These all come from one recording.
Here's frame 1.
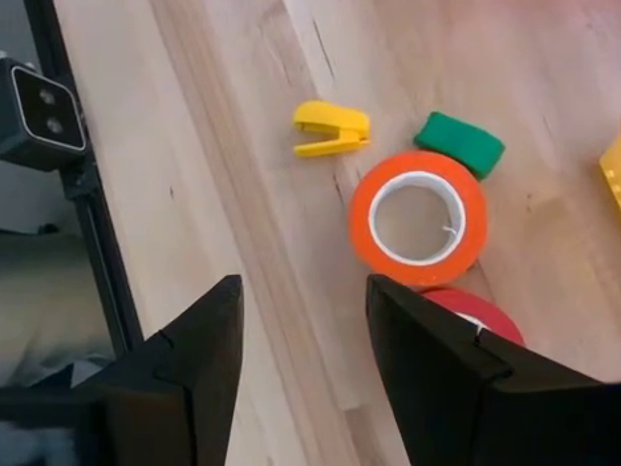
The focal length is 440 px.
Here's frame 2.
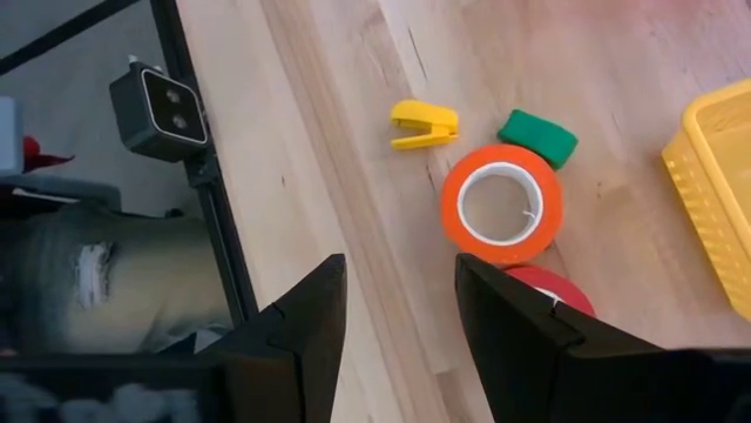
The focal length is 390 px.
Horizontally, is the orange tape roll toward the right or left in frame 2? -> Right
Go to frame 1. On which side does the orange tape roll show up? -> Right
